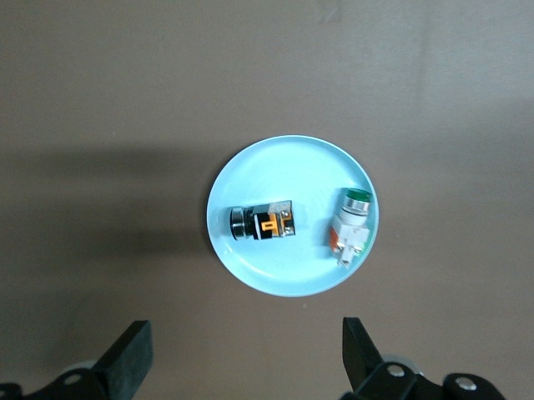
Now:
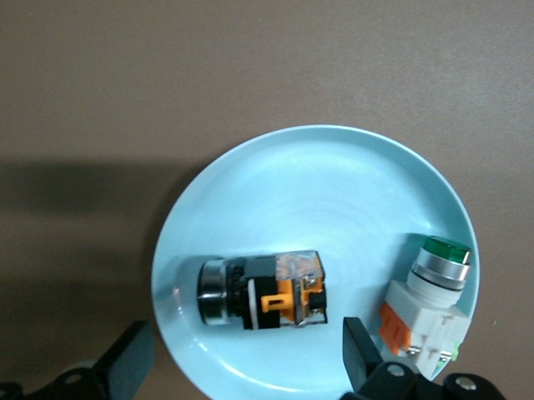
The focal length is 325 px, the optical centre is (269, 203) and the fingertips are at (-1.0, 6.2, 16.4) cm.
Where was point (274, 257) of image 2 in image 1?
[268, 204]
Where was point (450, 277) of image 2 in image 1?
[359, 209]
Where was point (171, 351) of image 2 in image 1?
[218, 254]
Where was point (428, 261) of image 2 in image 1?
[348, 202]
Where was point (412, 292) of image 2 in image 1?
[341, 219]
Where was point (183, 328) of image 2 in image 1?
[223, 243]
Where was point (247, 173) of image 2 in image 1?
[251, 161]
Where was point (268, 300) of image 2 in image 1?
[264, 224]
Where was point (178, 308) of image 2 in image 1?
[220, 233]
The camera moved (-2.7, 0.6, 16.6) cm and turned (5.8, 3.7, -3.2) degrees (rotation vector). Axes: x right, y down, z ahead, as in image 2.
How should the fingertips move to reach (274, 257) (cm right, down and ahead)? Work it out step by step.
Same point in image 1: (268, 204)
Lens distortion: small
Without the rotation = (268, 204) rotated by (-5.8, -3.7, 3.2) degrees = (246, 236)
Parallax in x = 246 - 274 = -28 px
Pixels from centre = 246 - 269 = -23 px
Depth = (focal length · move right - pixels from centre · move ahead) / parallax = (325 · (-2.7) - (-23) · 16.6) / (-28) = (-877.5 - (-381.8)) / (-28) = -495.7 / (-28) = 17.7 cm
Right of the camera = (x - centre x) · depth / focal length = (274 - 269) · 17.7 / 325 = 0.3 cm
Down from the camera = (y - centre y) · depth / focal length = (257 - 203) · 17.7 / 325 = 2.9 cm
Offset = (right, down, depth) - fingertips = (0.3, 2.9, 17.7) - (-1.0, 6.2, 16.4) = (1.3, -3.3, 1.3) cm
If I closed now, would that point be between the fingertips? no
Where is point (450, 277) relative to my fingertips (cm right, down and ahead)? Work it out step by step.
Same point in image 1: (359, 209)
Lens distortion: small
Without the rotation = (359, 209) rotated by (-5.8, -3.7, 3.2) degrees = (336, 246)
Parallax in x = 336 - 450 = -114 px
Pixels from centre = 336 - 269 = 67 px
Depth = (focal length · move right - pixels from centre · move ahead) / parallax = (325 · (-2.7) - 67 · 16.6) / (-114) = (-877.5 - 1112.2) / (-114) = -1989.7 / (-114) = 17.5 cm
Right of the camera = (x - centre x) · depth / focal length = (450 - 269) · 17.5 / 325 = 9.7 cm
Down from the camera = (y - centre y) · depth / focal length = (277 - 203) · 17.5 / 325 = 4.0 cm
Offset = (right, down, depth) - fingertips = (9.7, 4.0, 17.5) - (-1.0, 6.2, 16.4) = (10.7, -2.2, 1.1) cm
If I closed now, would that point be between the fingertips? no
